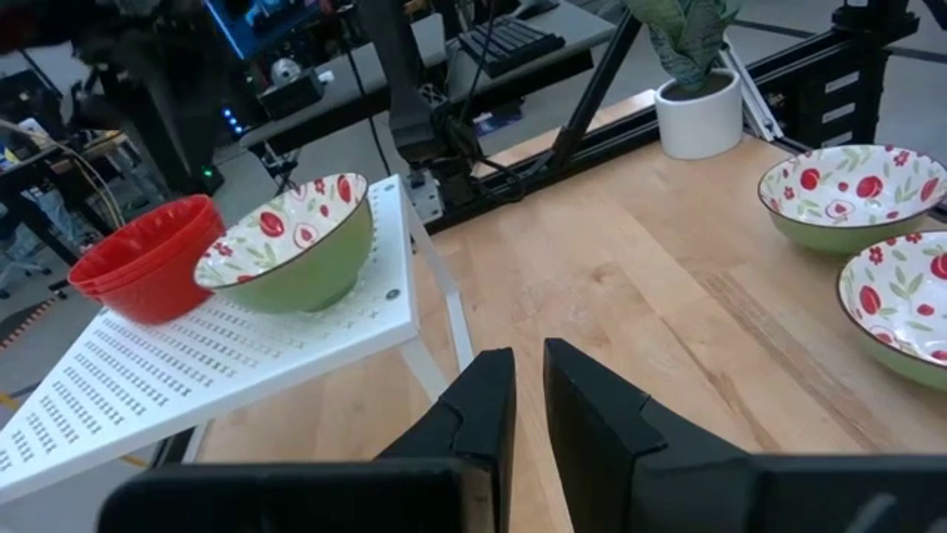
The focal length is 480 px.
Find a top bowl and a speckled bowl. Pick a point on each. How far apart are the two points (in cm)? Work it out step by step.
Top bowl: at (298, 236), depth ≈ 36.1 cm
Speckled bowl: at (892, 279), depth ≈ 32.3 cm
Offset across the image ≈ 42.0 cm
Depth offset = 36.1 - 32.3 = 3.8 cm
Total distance = √(offset across the image² + depth offset²) = √(42.0² + 3.8²) = 42.2 cm
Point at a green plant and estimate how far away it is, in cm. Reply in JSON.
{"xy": [688, 22], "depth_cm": 50.8}
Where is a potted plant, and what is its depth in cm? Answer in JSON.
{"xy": [699, 101], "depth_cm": 54.8}
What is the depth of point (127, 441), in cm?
28.5
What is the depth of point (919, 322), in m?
0.316
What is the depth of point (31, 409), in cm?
35.1
